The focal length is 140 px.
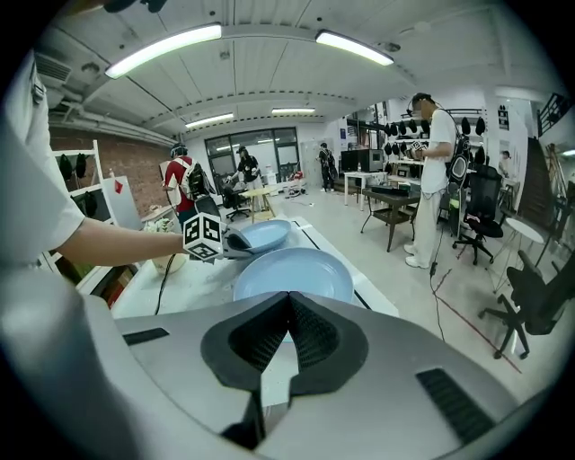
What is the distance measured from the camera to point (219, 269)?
0.41 metres

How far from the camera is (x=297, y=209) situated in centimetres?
329.5

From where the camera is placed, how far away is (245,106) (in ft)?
9.76

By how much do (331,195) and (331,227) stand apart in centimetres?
211.4

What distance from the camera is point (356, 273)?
319 mm

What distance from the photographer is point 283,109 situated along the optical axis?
114.60 inches

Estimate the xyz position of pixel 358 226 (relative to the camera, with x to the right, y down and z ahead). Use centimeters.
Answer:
(117.2, 2.5, 213.9)

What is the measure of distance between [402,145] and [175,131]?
612.3 centimetres

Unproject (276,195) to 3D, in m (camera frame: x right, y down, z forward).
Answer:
(-0.442, -1.118, 4.989)

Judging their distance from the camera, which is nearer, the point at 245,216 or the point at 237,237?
the point at 237,237

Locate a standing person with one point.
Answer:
[434, 179]

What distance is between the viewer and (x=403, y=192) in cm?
129.9

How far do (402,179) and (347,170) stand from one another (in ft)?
4.02

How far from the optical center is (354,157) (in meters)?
2.60

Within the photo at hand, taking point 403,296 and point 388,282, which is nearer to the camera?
point 403,296

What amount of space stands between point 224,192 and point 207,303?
10.504ft

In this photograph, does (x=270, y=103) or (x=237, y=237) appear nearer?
(x=237, y=237)

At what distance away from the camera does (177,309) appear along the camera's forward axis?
0.27 meters
